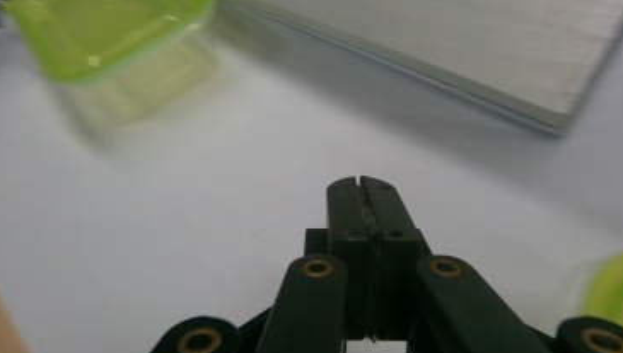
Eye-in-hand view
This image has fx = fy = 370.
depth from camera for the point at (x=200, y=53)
29.1cm
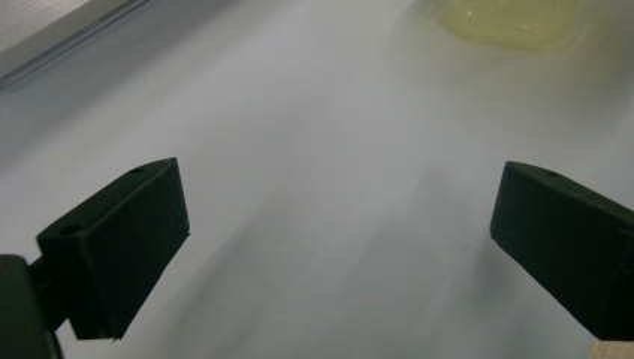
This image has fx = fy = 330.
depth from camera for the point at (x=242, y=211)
12.5cm
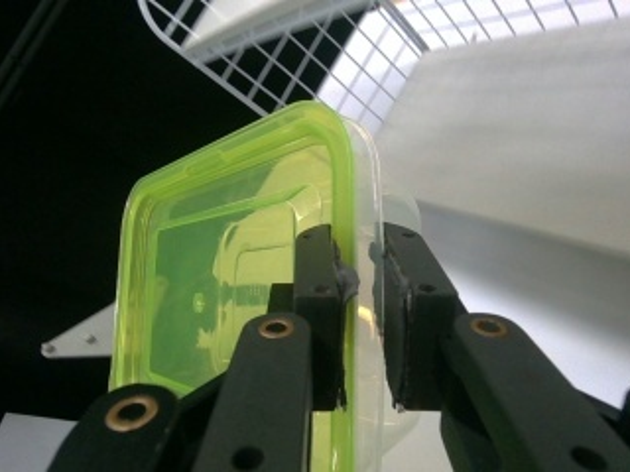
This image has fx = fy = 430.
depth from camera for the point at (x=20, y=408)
112.6cm
